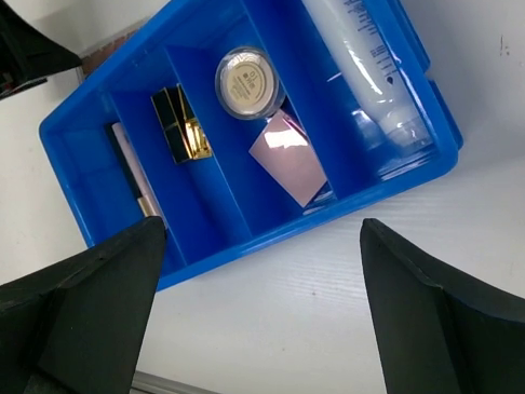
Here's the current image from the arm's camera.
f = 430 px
### Quick one: fingertip distance to the round beige compact? No need to be exact.
23 centimeters

